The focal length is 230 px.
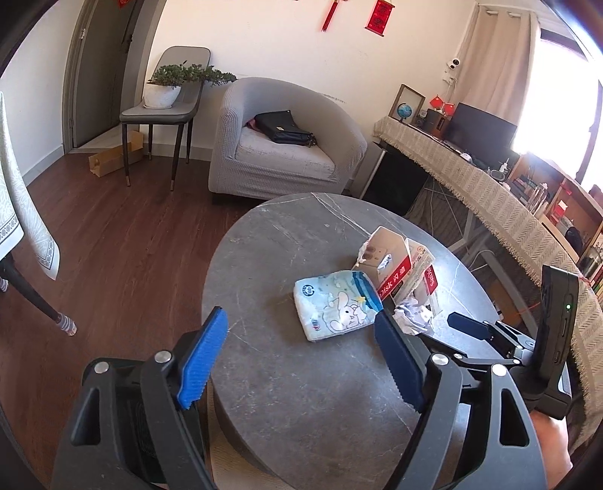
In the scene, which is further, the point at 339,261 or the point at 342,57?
the point at 342,57

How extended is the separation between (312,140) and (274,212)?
102.3cm

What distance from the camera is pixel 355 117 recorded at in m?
1.446

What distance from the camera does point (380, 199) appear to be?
163.7 cm

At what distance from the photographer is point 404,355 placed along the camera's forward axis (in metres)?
0.079

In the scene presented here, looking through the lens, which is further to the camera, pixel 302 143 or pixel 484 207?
pixel 302 143

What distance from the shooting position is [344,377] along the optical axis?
16.8 cm

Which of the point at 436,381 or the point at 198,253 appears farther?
the point at 198,253

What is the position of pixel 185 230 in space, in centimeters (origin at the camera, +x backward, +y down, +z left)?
(-95.0, -8.5, 51.4)

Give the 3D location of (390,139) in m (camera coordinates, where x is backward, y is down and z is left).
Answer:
(-1.385, -0.761, -0.629)

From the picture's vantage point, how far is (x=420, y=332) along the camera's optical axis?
190mm

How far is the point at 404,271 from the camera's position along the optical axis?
191mm

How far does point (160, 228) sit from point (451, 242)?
1708 mm

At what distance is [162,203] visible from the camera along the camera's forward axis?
1.032m

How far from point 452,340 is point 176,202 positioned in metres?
1.241

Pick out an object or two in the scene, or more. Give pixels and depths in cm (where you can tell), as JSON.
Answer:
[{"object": "cloth-covered table", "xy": [23, 210]}, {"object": "dark bin", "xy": [124, 418]}, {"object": "tissue pack", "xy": [335, 305], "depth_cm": 19.9}, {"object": "plant", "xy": [170, 97], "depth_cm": 90.1}, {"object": "paper ball", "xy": [413, 315], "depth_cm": 20.2}, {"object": "grey armchair", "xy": [279, 143], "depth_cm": 108.4}]

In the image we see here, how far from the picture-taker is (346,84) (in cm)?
126.6

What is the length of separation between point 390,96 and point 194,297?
5.788 feet
